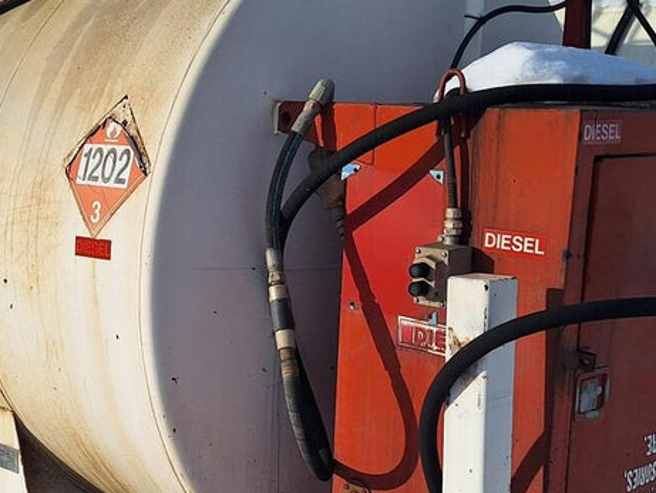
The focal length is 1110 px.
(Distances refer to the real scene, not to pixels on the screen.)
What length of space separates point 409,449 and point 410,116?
0.81 meters

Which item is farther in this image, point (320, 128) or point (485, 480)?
point (320, 128)

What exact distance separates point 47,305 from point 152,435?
0.54 meters

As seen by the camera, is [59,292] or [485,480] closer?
[485,480]

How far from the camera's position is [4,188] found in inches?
131

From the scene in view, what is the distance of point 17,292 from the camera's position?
326 cm

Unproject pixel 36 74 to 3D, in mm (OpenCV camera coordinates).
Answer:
(-903, -534, 3405)

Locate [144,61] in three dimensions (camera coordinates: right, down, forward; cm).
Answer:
(-50, -50, 300)

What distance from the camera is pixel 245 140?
2.94m

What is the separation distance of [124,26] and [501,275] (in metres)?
1.36

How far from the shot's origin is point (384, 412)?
2.80 metres

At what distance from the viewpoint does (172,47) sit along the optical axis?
293cm

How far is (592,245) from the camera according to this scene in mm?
2580

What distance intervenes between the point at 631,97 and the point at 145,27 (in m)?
1.28

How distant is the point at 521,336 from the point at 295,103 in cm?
97

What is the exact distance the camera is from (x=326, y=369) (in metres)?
3.16

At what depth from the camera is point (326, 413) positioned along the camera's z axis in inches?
125

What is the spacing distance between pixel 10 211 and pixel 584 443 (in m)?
1.76

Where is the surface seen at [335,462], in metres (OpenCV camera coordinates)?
(0.02, 0.57, 2.94)

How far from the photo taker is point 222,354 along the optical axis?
2939 millimetres
